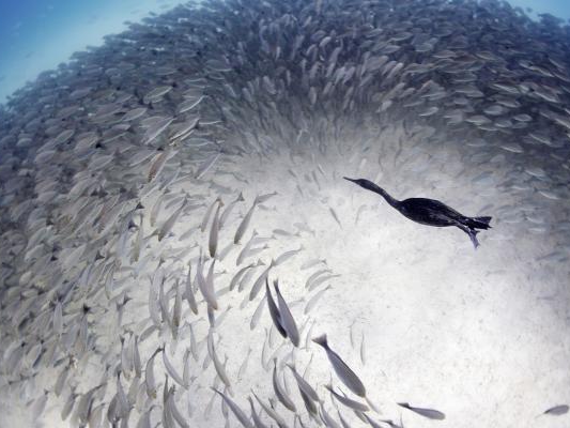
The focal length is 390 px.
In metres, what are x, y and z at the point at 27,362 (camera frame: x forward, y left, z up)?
(4.93, 3.23, -1.86)

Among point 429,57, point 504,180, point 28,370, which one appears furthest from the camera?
point 429,57

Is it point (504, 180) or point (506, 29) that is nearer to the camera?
point (504, 180)

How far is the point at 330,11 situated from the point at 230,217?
5.60 m

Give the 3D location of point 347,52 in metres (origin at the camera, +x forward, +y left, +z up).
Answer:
(7.67, -1.22, 3.16)

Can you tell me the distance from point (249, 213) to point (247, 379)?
8.33 ft

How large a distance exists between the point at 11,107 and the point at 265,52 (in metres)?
8.59

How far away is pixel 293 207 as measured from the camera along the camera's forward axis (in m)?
6.16

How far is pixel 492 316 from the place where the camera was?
535cm

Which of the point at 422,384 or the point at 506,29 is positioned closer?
the point at 422,384

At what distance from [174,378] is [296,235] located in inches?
109

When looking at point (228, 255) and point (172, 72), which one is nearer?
point (228, 255)

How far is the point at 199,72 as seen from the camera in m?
7.66

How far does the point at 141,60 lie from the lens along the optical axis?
28.2ft

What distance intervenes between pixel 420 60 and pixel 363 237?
3.89m

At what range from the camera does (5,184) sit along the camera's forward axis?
6207 mm

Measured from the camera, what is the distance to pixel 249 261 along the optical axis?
18.5ft

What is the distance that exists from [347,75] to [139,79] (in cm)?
430

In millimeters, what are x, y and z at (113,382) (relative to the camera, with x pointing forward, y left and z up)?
(4908, 2138, -2106)

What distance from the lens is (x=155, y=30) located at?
977 cm

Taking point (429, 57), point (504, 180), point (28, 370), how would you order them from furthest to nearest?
point (429, 57), point (504, 180), point (28, 370)

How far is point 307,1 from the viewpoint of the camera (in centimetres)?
999

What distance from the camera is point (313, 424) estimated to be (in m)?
4.57
